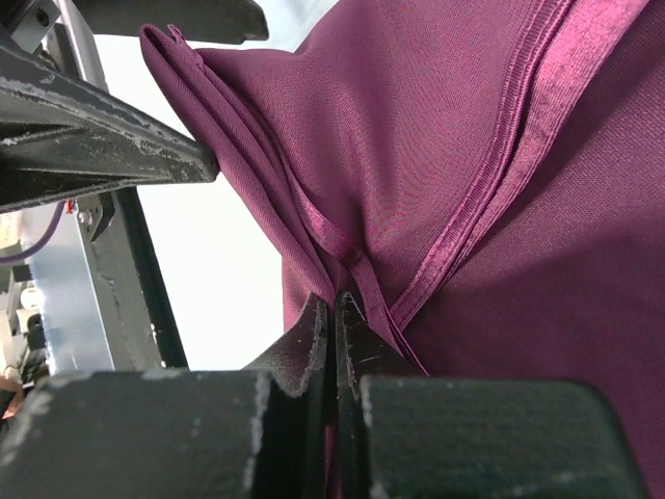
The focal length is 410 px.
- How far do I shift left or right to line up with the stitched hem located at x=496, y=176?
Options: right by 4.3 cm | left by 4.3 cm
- right by 4.3 cm
